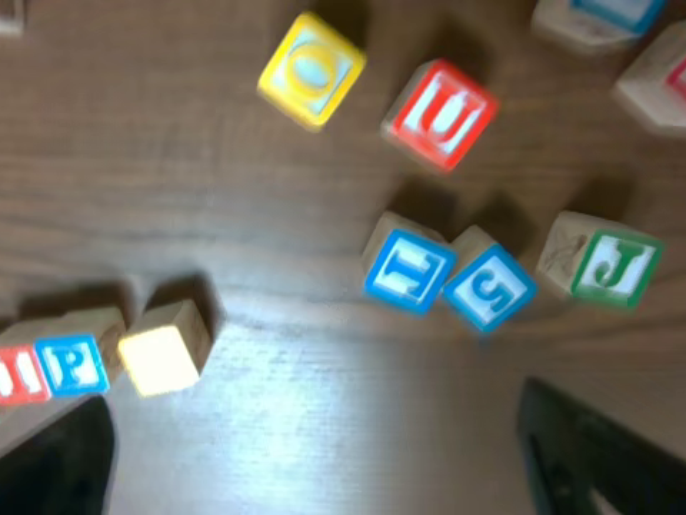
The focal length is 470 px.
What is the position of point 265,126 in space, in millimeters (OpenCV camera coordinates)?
(-35, -58, 205)

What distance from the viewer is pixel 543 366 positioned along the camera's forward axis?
0.823 feet

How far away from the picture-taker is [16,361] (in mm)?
204

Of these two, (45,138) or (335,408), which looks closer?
(45,138)

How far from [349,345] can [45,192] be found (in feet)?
0.550

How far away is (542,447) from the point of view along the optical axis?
0.091 m

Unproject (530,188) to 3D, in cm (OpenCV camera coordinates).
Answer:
(8.5, -3.2, 21.9)

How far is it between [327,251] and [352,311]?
0.034 metres

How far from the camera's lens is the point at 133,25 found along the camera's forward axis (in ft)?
0.618

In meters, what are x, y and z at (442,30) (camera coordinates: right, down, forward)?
(0.041, -0.094, 0.196)

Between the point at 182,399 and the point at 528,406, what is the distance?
0.672 feet

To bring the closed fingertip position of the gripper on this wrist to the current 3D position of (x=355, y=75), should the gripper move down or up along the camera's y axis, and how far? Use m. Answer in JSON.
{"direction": "up", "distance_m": 0.102}

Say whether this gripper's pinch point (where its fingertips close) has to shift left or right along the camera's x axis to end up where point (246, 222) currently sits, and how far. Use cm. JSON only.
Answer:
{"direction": "left", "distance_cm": 3.8}

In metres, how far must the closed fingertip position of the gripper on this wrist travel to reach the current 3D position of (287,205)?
0.137

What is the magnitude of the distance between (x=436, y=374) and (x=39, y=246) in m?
0.213

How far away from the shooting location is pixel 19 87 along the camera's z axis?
0.636 feet

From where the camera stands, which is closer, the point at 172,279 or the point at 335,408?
the point at 172,279

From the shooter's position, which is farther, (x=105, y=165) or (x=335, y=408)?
(x=335, y=408)

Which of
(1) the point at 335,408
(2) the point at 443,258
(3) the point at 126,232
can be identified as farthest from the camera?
(1) the point at 335,408

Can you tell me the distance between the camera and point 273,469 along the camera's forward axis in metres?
0.267

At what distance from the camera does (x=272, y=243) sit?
0.223 m

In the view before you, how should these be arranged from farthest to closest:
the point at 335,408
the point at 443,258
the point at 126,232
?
the point at 335,408
the point at 126,232
the point at 443,258

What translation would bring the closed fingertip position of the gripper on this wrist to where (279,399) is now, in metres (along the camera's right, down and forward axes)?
(-0.027, 0.043, 0.157)

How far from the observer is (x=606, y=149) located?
0.215m

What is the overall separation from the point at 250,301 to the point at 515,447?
0.169 meters

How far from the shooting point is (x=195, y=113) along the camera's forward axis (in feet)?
0.661

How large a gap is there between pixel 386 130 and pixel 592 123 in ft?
0.294
